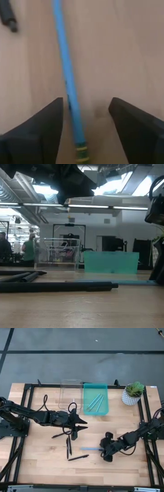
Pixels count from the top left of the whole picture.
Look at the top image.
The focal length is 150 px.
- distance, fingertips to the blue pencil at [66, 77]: 1 inch
